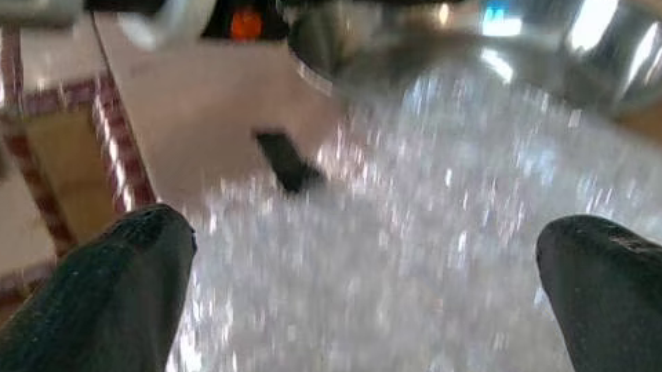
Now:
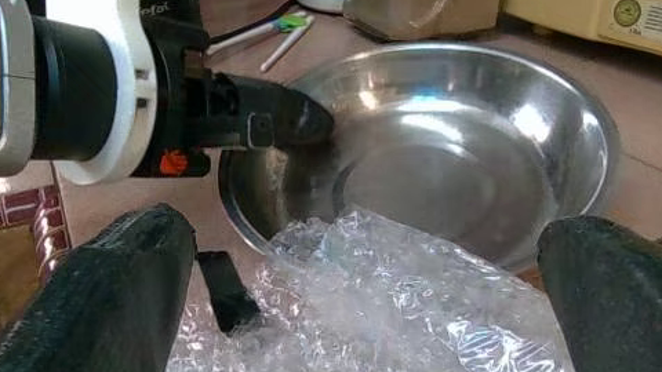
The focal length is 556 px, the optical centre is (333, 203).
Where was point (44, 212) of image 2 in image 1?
[101, 100]
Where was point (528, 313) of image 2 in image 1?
[608, 159]
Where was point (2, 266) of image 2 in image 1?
[62, 153]
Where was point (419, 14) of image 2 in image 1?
out of view
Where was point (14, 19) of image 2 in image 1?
out of view
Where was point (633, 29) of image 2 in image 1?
out of view
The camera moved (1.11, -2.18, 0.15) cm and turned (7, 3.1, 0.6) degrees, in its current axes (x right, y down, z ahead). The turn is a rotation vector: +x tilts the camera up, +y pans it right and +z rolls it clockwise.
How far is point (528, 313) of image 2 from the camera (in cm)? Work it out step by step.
Match in image 1: (608, 159)
Lens distortion: small
Without the rotation = (608, 159) rotated by (-7, -3.1, -0.6) degrees = (571, 225)
Shift in y = 225 - 313 = -88 px
Pixels from centre = 225 - 203 = 22 px
Depth = (focal length * move down - pixels from centre * move ahead) / shift = (556 * (-2.18) - 22 * 0.15) / (-88) = (-1212.08 - 3.3) / (-88) = -1215.38 / (-88) = 13.8 cm
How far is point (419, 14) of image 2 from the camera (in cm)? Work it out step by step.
Match in image 1: out of view, so can't triangulate
Depth by eye ≈ 42.7 cm
